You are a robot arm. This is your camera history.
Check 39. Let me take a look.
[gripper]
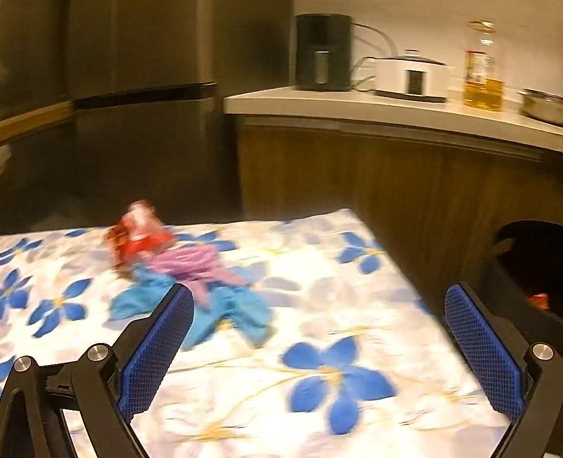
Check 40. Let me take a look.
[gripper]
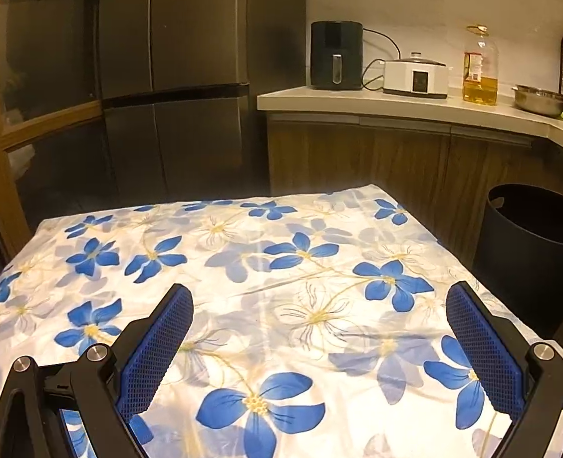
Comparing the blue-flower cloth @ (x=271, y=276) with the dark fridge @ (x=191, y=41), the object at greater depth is the dark fridge.
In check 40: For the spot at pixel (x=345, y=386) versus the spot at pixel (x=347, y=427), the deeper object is the spot at pixel (x=345, y=386).
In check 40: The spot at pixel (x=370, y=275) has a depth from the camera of 37.3cm.
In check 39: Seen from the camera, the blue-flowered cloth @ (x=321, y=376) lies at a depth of 24.4cm.
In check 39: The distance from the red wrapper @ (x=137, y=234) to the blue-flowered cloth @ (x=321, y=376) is 25.5cm.
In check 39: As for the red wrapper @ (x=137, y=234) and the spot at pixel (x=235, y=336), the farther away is the red wrapper @ (x=137, y=234).
